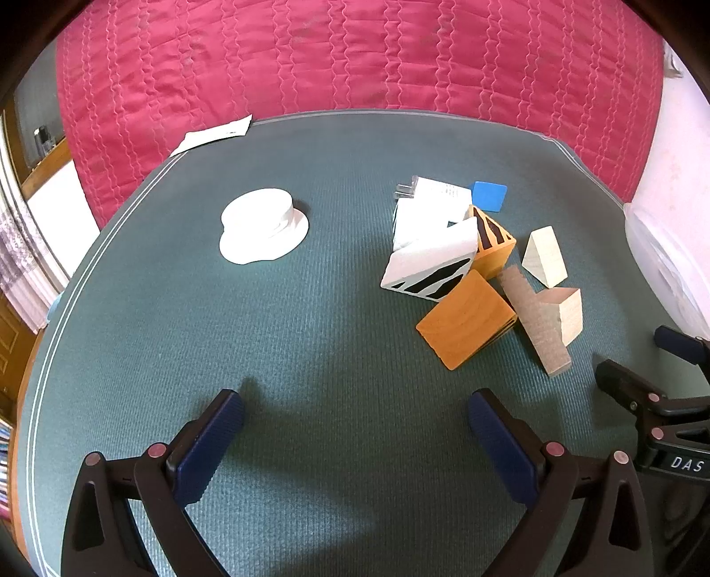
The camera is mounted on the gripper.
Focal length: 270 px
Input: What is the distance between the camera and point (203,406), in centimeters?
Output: About 10.8 cm from the camera.
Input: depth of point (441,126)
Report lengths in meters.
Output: The camera is 0.351 m from point (441,126).
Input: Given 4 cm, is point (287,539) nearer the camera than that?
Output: no
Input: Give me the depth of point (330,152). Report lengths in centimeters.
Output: Maybe 27.1 cm.
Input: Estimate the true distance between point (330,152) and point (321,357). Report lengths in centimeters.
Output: Somewhere around 25.0 cm.
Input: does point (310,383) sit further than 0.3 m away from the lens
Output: no
